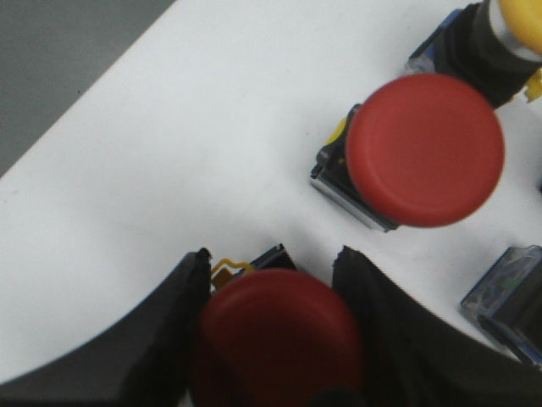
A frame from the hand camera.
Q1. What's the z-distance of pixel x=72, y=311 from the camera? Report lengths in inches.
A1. I'd say 6.7 inches.

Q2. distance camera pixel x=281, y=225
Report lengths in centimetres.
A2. Its depth is about 17.4 centimetres.

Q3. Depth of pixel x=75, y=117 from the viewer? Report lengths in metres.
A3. About 0.177 metres.

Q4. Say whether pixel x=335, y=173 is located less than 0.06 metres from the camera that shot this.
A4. no

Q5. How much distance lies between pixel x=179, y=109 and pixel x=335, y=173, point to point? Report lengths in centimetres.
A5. Close to 7.7 centimetres.

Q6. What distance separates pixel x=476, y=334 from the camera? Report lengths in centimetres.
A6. Roughly 17.1 centimetres.

